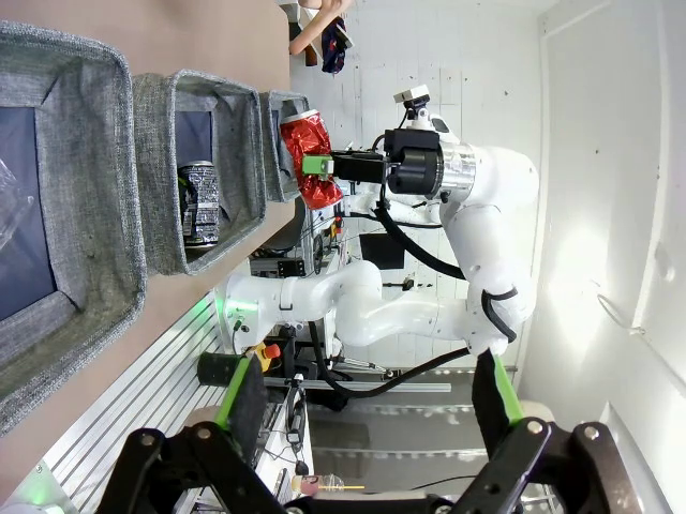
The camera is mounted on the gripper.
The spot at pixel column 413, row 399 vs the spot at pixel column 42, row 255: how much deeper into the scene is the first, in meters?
3.30
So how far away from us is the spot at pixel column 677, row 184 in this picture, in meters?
1.47
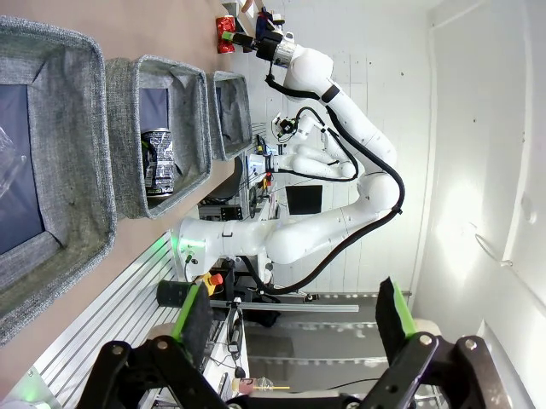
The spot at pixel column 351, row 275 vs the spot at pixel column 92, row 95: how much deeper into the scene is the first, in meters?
3.68
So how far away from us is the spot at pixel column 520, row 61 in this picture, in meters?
1.51
